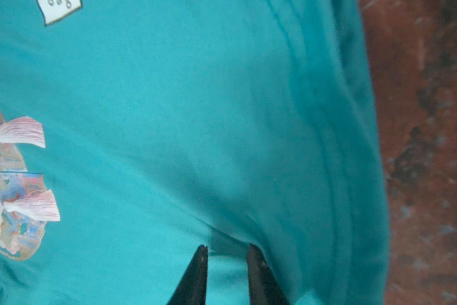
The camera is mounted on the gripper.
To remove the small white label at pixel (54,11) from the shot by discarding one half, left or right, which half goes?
left
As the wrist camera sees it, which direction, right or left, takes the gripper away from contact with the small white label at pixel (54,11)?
right
